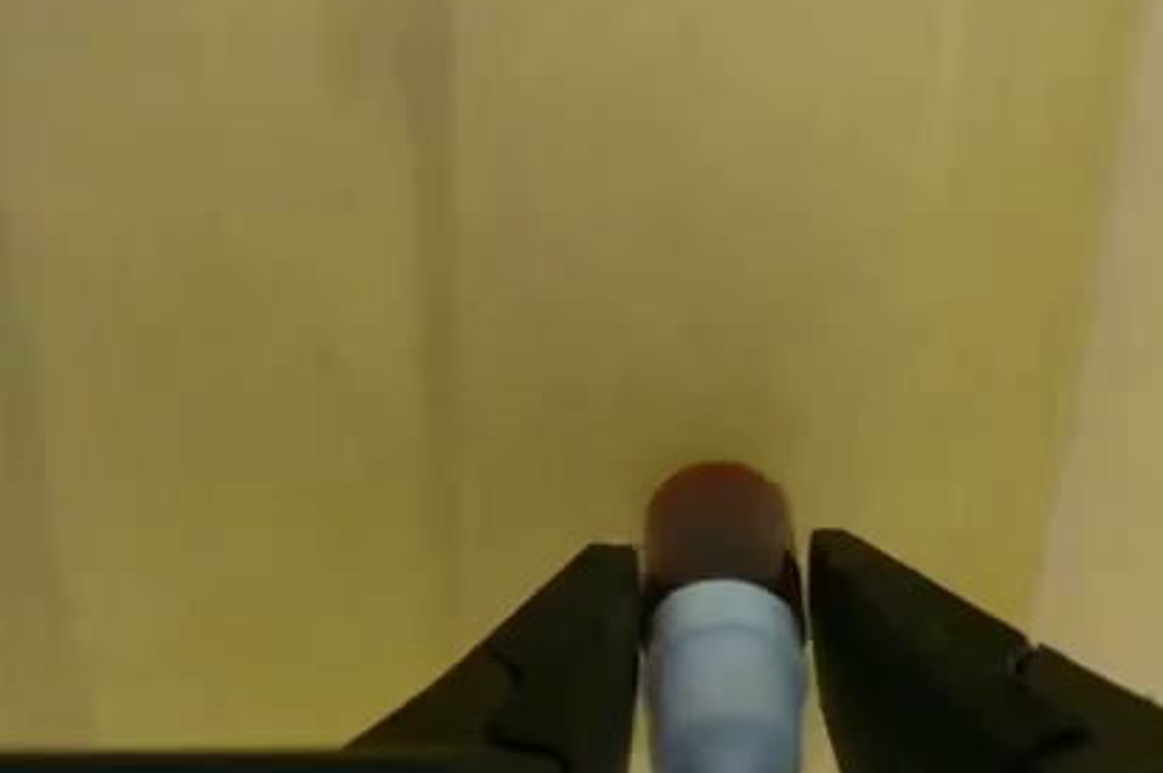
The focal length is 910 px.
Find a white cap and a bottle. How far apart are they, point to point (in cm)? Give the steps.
White cap: pixel (724, 653), depth ≈ 8.8 cm
Bottle: pixel (724, 571), depth ≈ 9.7 cm
Difference across the image ≈ 0.6 cm
Depth difference = 9.7 − 8.8 = 0.9 cm
Distance = √(difference across the image² + depth difference²) = √(0.6² + 0.9²) = 1.1 cm
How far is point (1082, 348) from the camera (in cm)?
12.2
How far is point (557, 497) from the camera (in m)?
0.115
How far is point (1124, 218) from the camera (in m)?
0.116
